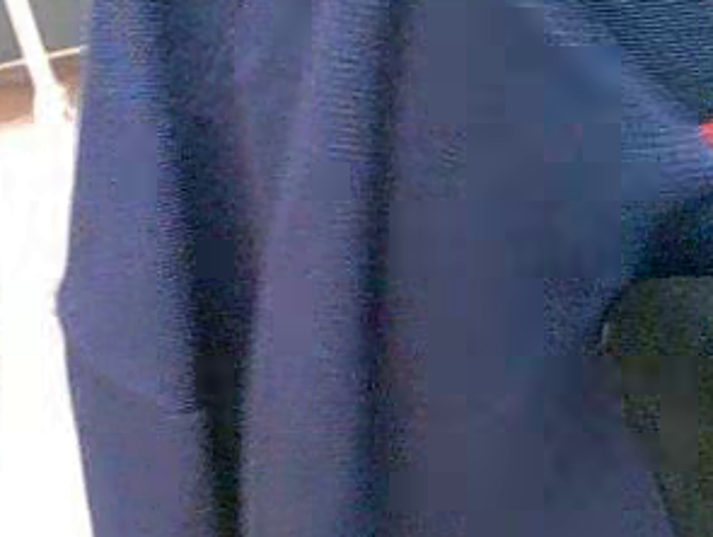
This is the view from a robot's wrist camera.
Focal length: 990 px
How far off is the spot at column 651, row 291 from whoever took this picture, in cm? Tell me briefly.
Somewhere near 9.7 cm.
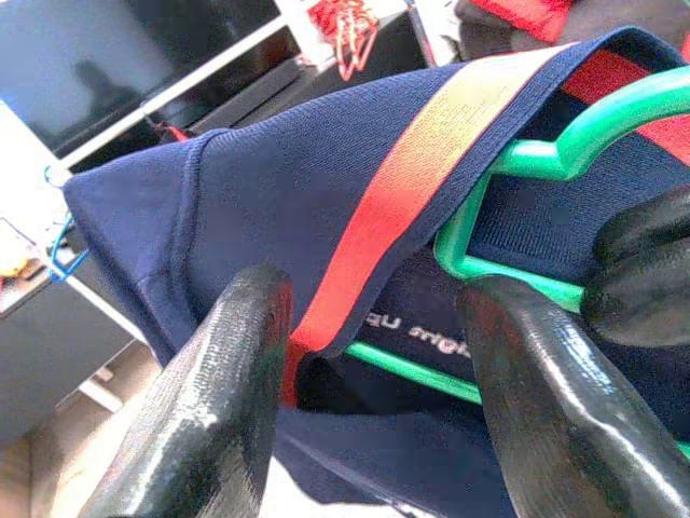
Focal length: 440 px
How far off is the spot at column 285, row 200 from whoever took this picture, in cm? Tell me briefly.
Somewhere near 12.7 cm.
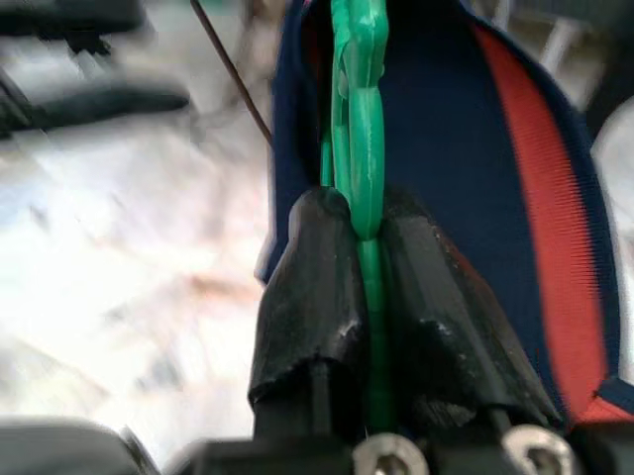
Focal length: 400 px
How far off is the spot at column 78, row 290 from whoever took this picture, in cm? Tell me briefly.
Somewhere near 87.6 cm.
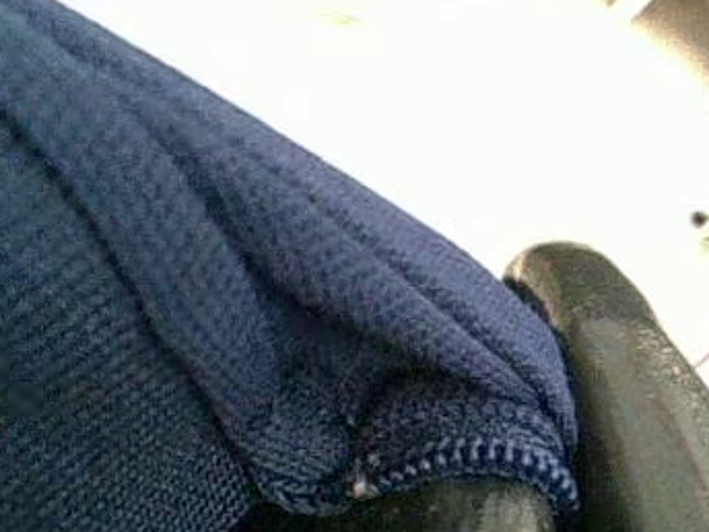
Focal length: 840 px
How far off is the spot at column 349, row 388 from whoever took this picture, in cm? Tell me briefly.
Somewhere near 6.4 cm.
